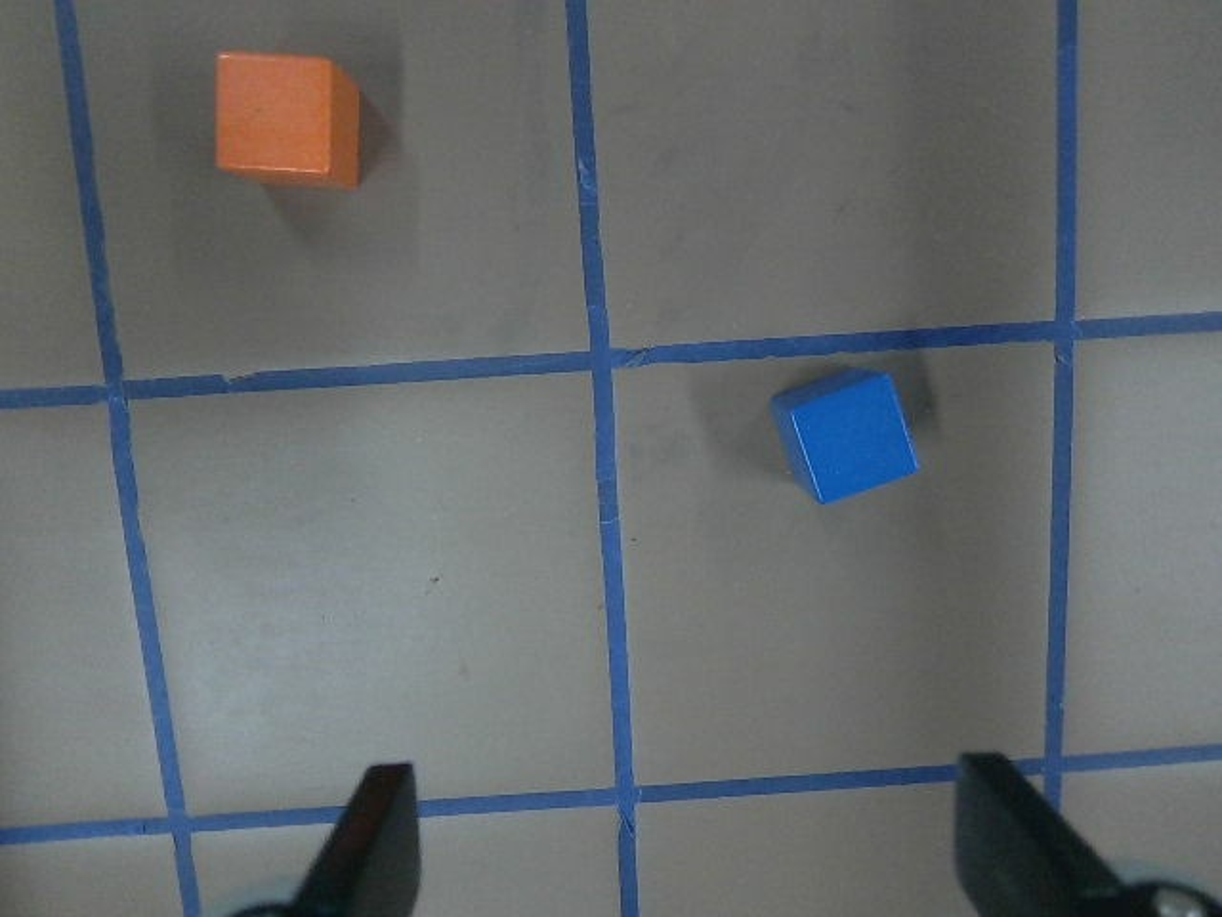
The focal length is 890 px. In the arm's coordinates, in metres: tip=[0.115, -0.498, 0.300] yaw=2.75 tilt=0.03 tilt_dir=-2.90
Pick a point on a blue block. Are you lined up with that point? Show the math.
Blue block: at (842, 425)
Where the gripper would land: (627, 514)
Gap right in the picture ≈ 0.098 m
Gap up in the picture ≈ 0.047 m
Picture right, in the arm's axes = (cos(yaw), sin(yaw)) = (cos(2.75), sin(2.75)) = (-0.924, 0.382)
Picture up, in the arm's axes = (-sin(yaw), cos(yaw)) = (-0.382, -0.924)
Move = gap right × picture right + gap up × picture up = 0.098 × (-0.924, 0.382) + 0.047 × (-0.382, -0.924) = (-0.109, -0.006) m
Target = tip + move = (0.115, -0.498) + (-0.109, -0.006) = (0.006, -0.504) m
Distance to move = √((-0.109)² + (-0.006)²) = 0.109 m
Lined up (within 0.02 m)? 0.109 ≥ 0.02, so no
